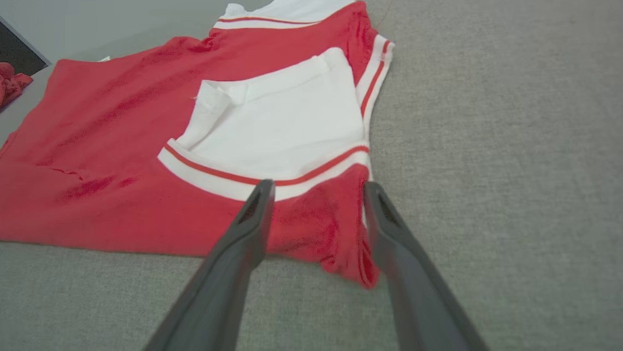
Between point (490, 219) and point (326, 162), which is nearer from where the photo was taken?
point (490, 219)

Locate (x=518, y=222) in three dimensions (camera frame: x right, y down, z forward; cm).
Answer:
(9.6, 2.2, 11.8)

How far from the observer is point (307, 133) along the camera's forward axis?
0.572 ft

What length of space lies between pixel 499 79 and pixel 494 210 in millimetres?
89

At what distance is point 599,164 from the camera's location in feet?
0.386

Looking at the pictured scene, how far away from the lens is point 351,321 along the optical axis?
120 mm

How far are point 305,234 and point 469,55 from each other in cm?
16.2

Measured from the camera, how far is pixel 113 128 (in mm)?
247

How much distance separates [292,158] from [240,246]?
0.300ft

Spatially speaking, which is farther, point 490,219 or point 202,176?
point 202,176

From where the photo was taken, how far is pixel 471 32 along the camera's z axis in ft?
0.617

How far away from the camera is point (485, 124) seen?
0.478ft

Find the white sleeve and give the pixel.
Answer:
(279, 122)

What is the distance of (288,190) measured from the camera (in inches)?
6.01

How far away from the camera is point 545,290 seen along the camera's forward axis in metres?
0.103

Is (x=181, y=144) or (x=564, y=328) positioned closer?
(x=564, y=328)

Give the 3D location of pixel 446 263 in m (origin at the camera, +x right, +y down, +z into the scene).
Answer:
(0.062, 0.040, 0.119)

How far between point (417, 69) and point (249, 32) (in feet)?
0.554
